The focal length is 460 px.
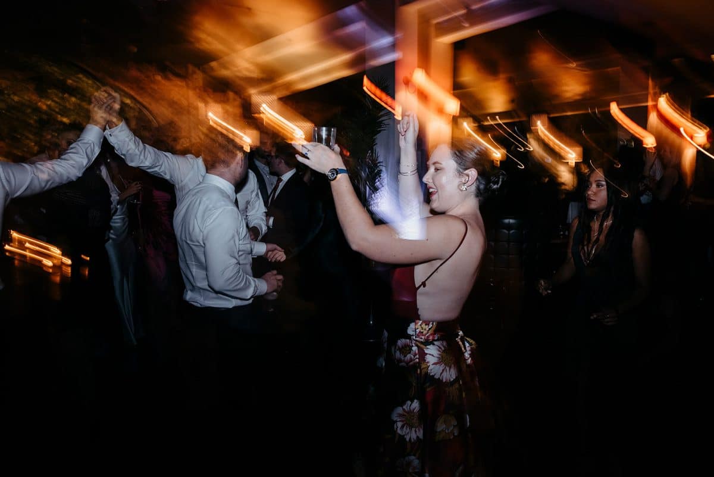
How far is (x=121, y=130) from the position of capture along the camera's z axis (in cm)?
202

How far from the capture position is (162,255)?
254 centimetres

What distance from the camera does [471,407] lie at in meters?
1.64

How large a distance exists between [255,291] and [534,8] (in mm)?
3219

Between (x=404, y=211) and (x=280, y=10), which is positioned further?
(x=280, y=10)

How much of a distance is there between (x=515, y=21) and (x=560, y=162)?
2.05 m

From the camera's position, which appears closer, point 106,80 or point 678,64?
point 106,80

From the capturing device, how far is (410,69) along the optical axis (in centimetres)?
382

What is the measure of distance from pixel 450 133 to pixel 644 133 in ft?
8.03

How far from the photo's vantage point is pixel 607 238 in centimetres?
227

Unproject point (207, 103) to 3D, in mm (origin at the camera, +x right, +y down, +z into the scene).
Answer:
(-767, -689, 2359)

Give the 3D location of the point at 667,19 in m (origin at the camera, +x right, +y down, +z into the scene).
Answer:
(2.30, -1.62, 3.42)

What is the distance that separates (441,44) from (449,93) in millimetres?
431

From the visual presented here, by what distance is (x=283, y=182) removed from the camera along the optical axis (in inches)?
110

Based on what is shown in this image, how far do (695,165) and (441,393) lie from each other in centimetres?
295

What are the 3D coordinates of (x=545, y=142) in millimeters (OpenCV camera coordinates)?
(2407, -1221, 5867)

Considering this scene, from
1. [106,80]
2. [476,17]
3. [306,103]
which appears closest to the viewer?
[106,80]

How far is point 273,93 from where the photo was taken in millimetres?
2795

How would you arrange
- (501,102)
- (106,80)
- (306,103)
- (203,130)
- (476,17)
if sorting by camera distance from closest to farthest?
(106,80), (203,130), (306,103), (476,17), (501,102)

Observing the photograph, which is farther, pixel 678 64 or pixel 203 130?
pixel 678 64

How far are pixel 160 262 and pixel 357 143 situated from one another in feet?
4.68

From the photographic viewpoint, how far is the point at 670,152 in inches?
146

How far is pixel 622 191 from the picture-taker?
7.58 ft
